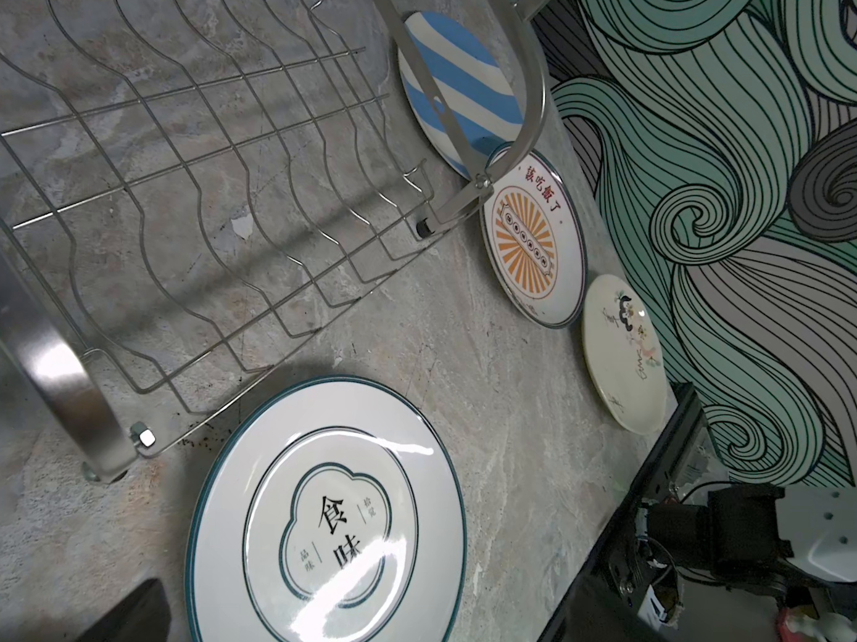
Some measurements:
(1) distance from camera to the black-character plate seen at 327,539? Roughly is fine.
Solution: about 28 cm
(2) Right or left: which way to slide the gripper toward the black-character plate seen at 327,539?
Solution: left
